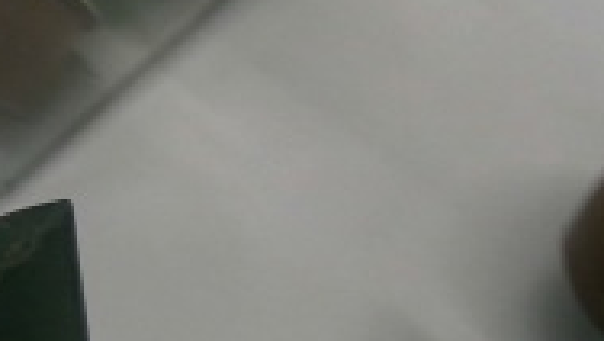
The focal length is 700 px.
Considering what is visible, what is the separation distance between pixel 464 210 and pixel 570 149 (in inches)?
1.27

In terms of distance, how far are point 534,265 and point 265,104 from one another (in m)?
0.078

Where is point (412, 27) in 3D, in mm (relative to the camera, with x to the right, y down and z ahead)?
(31, -39, 192)

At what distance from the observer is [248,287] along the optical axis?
0.513 feet

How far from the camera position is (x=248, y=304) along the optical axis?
6.09 inches

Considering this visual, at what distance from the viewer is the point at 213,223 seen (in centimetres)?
16.6

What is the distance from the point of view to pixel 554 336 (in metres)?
0.147

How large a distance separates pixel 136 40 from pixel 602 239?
13.2 centimetres

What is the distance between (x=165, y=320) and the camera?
154 millimetres

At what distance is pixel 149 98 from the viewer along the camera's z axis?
18.5 centimetres

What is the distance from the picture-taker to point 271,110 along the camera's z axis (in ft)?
0.593

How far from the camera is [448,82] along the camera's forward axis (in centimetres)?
18.2

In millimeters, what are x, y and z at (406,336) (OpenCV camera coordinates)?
(23, 36, 149)

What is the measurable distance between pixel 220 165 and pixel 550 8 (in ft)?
0.334

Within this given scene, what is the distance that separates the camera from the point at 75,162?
6.94 inches

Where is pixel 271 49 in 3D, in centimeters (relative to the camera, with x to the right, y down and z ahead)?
(-0.8, -3.3, 19.1)

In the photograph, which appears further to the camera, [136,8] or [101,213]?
[136,8]

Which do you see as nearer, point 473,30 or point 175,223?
point 175,223

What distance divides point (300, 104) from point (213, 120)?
23 mm

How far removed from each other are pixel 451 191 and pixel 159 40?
9.0cm

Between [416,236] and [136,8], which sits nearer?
[416,236]
